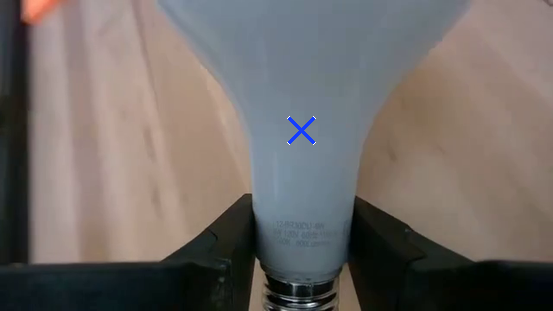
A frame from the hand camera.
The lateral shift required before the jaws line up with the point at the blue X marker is 0.4 cm left.
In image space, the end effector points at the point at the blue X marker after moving up.
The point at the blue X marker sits 7.0 cm from the camera.
